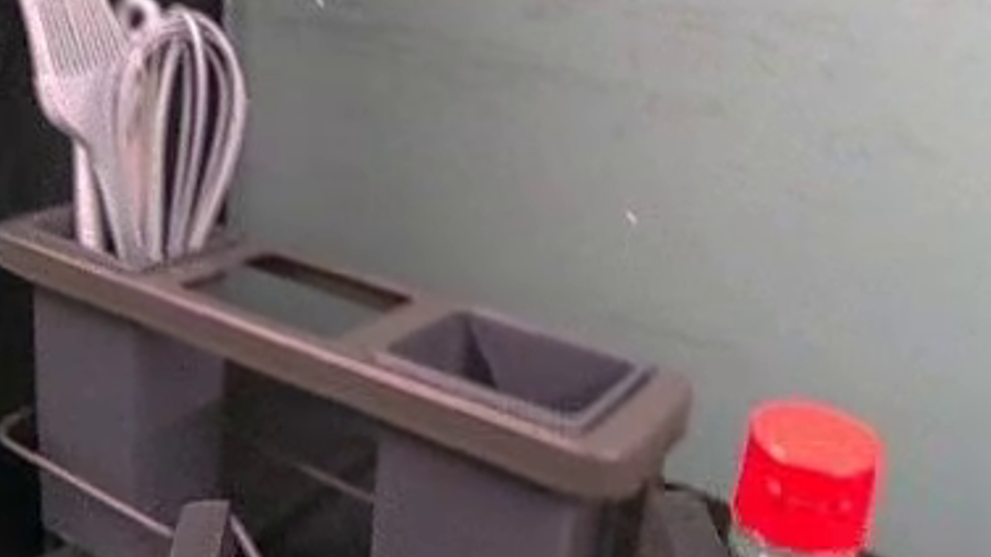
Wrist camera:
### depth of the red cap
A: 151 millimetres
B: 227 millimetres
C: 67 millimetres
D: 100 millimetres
B

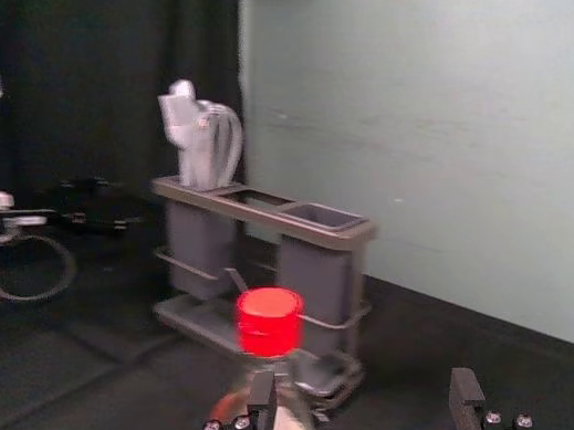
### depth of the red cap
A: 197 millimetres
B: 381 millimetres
A

